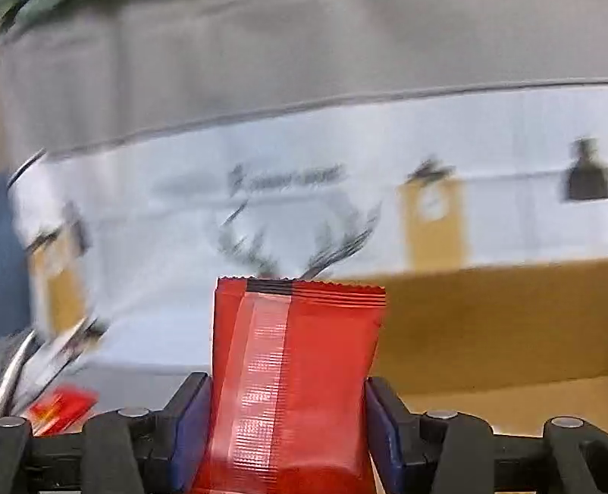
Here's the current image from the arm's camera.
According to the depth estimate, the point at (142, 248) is 0.637 m from the camera.
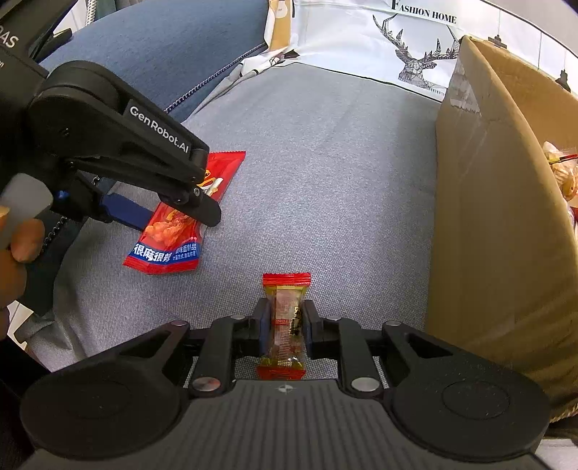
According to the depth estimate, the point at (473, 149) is 0.142 m from the camera.
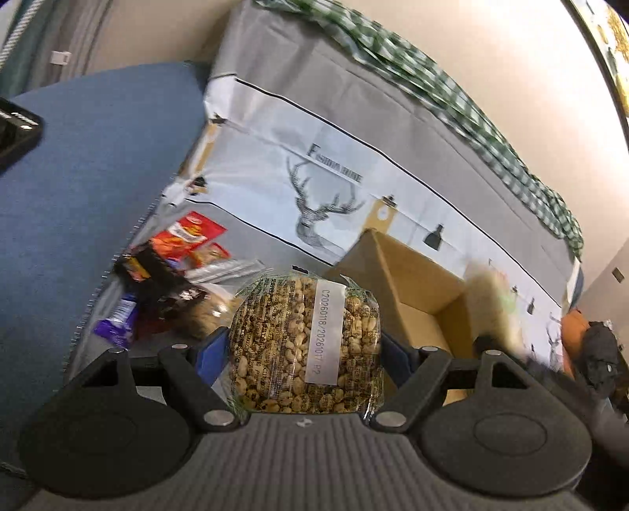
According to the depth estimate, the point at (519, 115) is 0.692 m from the camera.
